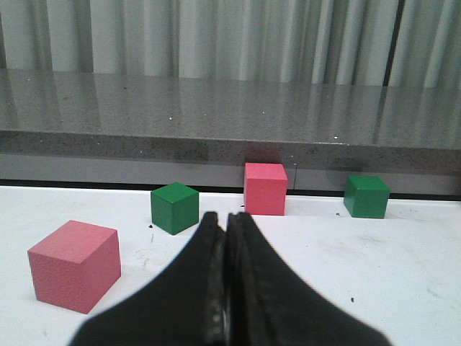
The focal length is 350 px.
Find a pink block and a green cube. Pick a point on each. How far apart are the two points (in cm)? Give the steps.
Pink block: at (74, 262), depth ≈ 32.2 cm
Green cube: at (175, 201), depth ≈ 46.0 cm
Offset across the image ≈ 7.9 cm
Depth offset = 46.0 − 32.2 = 13.8 cm
Distance = √(offset across the image² + depth offset²) = √(7.9² + 13.8²) = 15.9 cm
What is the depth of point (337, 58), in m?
1.158
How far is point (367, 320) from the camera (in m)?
0.349
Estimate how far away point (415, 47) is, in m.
1.139
